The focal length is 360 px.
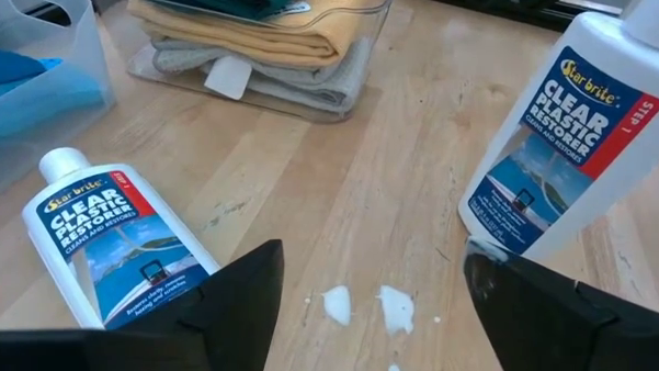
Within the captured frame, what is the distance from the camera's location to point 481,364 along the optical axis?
19.4cm

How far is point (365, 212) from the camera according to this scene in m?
0.26

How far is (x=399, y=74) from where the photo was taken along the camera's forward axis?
0.40 m

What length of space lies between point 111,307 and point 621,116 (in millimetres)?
248

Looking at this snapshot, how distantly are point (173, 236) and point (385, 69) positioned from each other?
29.6 centimetres

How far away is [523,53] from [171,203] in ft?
1.54

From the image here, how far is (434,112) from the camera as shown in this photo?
35.3cm

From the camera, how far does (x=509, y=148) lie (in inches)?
8.24

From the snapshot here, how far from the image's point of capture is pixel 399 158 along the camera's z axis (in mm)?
302

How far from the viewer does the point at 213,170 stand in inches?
10.73

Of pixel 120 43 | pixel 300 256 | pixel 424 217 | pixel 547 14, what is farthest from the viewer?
pixel 547 14

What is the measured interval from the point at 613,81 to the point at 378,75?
261 mm

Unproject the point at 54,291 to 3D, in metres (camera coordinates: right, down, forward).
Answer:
(-0.154, 0.059, 0.200)

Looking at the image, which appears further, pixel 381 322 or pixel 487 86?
pixel 487 86

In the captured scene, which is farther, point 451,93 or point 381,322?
point 451,93

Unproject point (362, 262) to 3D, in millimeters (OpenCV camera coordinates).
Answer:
(22, 51, 231)

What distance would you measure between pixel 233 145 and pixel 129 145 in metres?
0.08

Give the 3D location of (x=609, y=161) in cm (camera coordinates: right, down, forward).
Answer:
(13.3, -1.1, 16.4)

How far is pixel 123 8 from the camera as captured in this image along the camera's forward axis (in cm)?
42.8

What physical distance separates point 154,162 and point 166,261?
115 millimetres

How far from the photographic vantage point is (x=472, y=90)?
390 mm

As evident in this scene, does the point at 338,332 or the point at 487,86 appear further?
the point at 487,86

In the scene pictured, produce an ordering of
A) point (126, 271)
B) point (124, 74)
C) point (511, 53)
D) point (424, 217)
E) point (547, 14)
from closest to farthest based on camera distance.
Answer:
point (126, 271) < point (424, 217) < point (124, 74) < point (511, 53) < point (547, 14)
